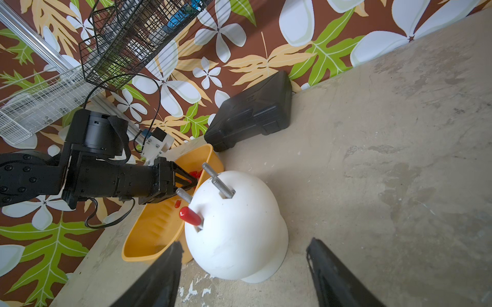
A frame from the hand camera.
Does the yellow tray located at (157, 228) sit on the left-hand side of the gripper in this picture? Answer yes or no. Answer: yes
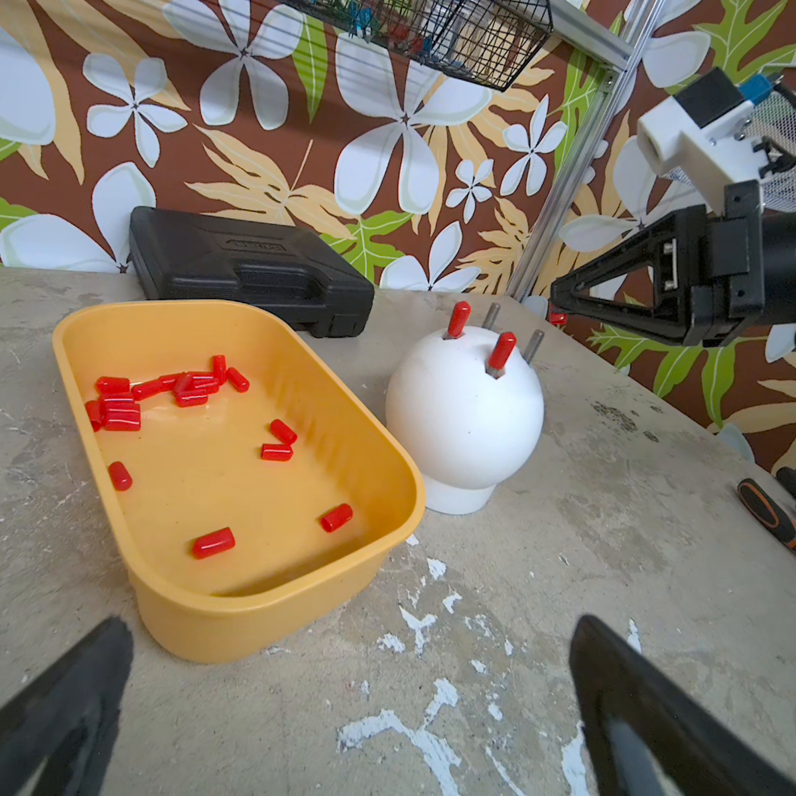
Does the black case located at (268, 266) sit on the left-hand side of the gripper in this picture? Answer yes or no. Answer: yes
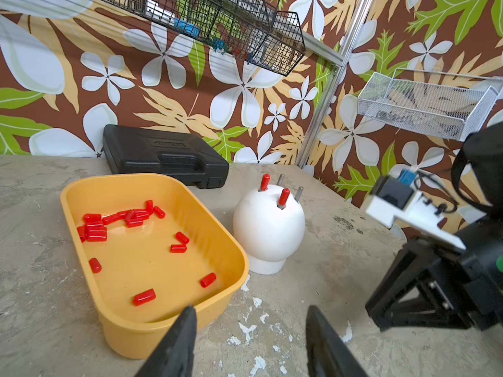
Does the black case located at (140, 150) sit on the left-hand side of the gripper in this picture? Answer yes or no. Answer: yes
